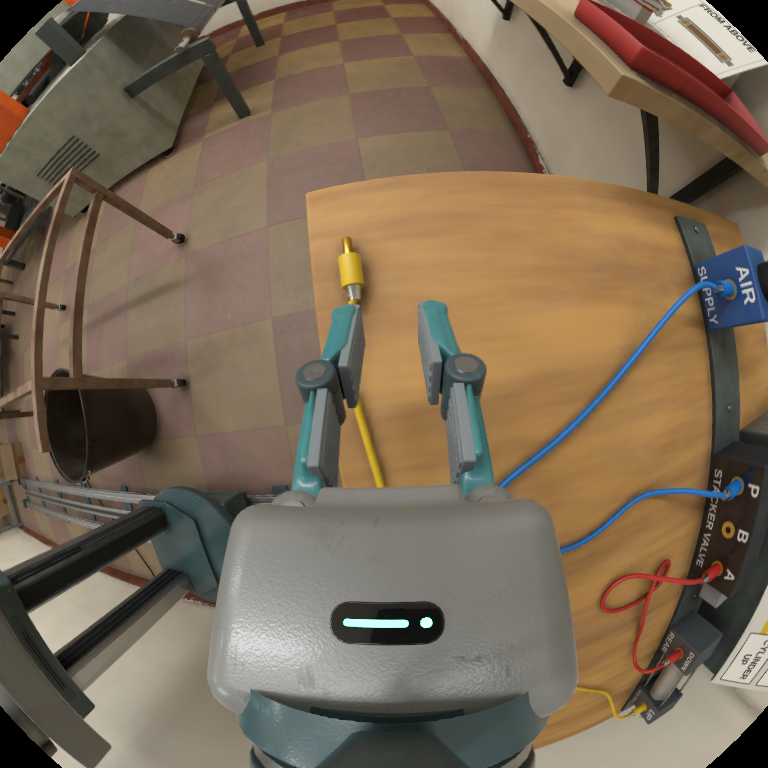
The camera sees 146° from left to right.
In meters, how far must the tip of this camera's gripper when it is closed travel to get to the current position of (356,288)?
0.083

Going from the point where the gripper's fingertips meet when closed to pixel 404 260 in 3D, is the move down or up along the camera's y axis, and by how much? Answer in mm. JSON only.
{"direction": "up", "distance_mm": 72}

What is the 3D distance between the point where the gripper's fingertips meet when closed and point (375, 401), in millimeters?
84

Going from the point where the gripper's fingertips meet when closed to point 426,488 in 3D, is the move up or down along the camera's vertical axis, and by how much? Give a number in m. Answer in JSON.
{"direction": "down", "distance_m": 0.042}

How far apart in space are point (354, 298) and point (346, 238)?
0.157 ft

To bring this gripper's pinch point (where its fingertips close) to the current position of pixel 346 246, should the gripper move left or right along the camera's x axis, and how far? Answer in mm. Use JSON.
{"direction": "left", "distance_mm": 30}

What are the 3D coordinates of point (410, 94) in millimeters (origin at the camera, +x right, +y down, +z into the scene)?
(122, -1336, 934)

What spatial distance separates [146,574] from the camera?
1.004 metres

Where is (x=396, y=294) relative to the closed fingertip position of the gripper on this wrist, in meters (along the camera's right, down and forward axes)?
(0.006, -0.045, 0.076)

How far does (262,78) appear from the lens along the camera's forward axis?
3.189 feet

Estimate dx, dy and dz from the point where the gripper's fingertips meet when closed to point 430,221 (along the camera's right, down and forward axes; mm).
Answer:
(33, -107, 75)

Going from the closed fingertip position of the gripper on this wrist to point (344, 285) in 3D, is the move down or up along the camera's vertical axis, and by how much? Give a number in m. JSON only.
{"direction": "up", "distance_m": 0.049}

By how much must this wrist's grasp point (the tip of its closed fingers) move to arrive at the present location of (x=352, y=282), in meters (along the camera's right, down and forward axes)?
(-0.025, -0.050, 0.062)

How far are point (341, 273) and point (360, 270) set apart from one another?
13 mm

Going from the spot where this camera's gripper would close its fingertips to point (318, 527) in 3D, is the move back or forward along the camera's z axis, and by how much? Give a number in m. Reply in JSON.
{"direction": "back", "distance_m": 0.082}

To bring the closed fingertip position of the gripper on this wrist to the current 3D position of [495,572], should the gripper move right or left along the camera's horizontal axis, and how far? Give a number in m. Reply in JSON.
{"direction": "right", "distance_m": 0.017}

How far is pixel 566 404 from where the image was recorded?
20.5 centimetres

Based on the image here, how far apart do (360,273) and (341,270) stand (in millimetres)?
14

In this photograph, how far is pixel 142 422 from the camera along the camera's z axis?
2.918 feet

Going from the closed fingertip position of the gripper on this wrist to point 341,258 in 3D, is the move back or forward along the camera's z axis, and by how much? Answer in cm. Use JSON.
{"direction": "forward", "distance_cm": 6.4}
